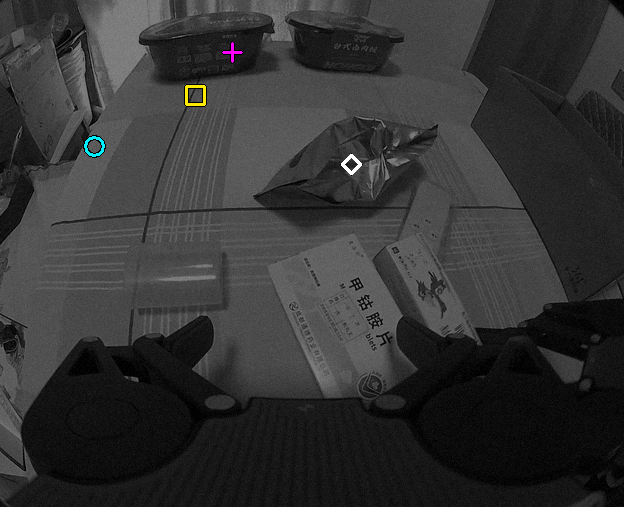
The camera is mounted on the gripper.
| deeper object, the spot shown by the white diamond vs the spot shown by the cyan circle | the spot shown by the cyan circle |
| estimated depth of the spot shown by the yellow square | 348 millimetres |
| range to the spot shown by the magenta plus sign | 348 millimetres |
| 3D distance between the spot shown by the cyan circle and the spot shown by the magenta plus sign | 236 millimetres |
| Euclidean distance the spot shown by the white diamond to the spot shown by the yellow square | 269 millimetres |
